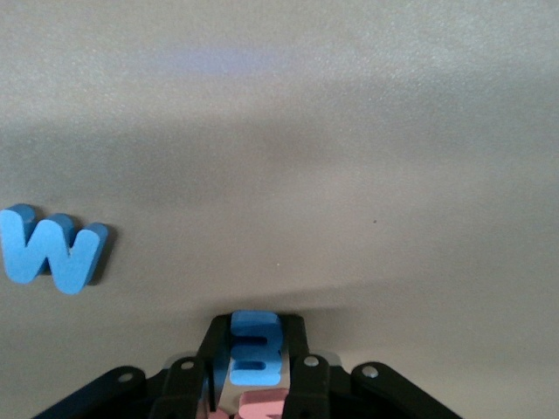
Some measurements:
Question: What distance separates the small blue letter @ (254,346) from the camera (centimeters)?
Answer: 14.7 centimeters or so.

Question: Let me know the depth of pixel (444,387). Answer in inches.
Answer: 6.8 inches from the camera.

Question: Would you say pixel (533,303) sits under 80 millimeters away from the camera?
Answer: No

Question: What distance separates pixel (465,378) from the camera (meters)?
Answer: Looks like 0.172 meters.

